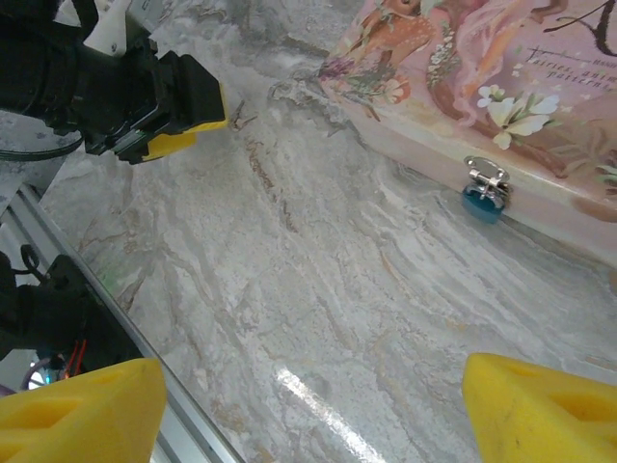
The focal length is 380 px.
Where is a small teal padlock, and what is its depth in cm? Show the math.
Pixel: (485, 195)
Edges: (465, 188), (509, 192)
Size in pixels = √((509 − 465)² + (192 − 188)²) = 44 px
Real size ≈ 2.4 cm
Depth = focal length × real size ÷ size in pixels = 380 × 2.4 ÷ 44 = 20.7 cm
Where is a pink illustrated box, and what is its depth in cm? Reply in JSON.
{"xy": [444, 82], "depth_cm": 19.7}
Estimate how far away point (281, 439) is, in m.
0.271
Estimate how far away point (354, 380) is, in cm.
25.9
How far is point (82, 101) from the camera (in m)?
0.244
